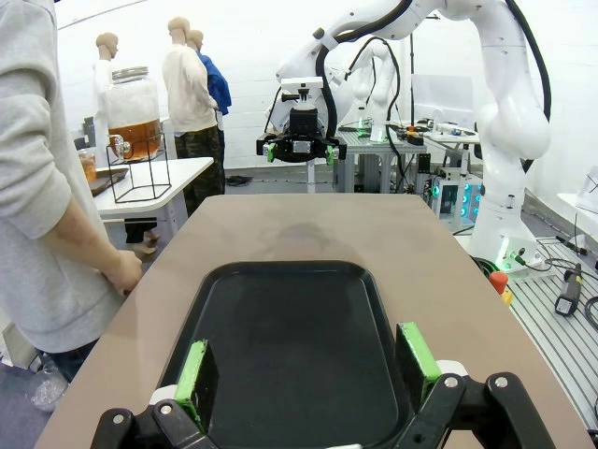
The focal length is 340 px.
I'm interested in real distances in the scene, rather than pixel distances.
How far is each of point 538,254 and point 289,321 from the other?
731 millimetres

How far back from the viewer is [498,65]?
1.817 ft

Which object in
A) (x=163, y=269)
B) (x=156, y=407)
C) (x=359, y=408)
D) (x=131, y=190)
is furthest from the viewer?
(x=131, y=190)

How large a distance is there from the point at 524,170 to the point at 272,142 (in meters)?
0.592

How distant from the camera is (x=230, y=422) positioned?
30.2 centimetres

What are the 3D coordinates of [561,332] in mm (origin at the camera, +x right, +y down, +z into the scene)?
(521, 182, 537)

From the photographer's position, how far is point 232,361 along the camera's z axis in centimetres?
37.7

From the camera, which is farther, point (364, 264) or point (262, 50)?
point (262, 50)

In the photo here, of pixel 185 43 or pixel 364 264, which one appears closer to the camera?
pixel 364 264

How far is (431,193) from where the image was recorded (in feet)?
8.430

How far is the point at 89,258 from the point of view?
43.3 centimetres

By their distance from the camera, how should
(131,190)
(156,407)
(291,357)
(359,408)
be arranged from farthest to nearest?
(131,190) > (291,357) > (359,408) > (156,407)

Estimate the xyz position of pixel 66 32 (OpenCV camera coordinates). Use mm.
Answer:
(-2734, -2402, 2544)

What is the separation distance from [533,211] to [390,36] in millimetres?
3088

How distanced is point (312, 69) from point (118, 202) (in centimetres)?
63.4

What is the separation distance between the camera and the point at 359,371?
363 mm

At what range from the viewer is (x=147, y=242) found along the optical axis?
7.767 feet

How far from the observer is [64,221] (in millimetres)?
373

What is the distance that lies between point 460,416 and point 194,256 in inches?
21.64

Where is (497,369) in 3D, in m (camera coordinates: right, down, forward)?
(0.232, 0.154, 0.347)

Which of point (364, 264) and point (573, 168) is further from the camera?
point (573, 168)

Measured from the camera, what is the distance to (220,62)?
3.135m

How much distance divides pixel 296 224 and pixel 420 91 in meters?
2.136
